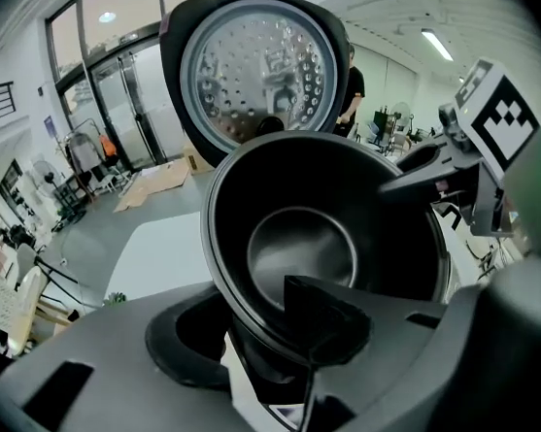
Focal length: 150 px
> Could you tell me how far apart the point at (162, 157) and the point at (131, 206) really are? I need it in m. Leave out the unit.
1.30
> What's the camera's distance to the point at (225, 134)? I need it in m. Leave out the unit.
0.19
> What is the depth value of the point at (382, 180)? I need it in m. Leave out the unit.
0.16
